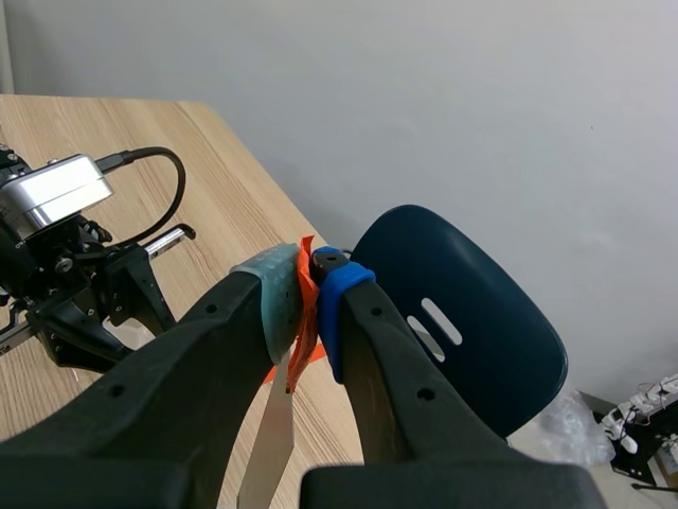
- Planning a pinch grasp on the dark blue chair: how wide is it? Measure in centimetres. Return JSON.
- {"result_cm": 18.7}
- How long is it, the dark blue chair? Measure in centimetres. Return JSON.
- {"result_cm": 42.2}
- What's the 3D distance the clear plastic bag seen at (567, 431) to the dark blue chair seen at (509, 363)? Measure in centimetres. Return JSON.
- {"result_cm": 102.7}
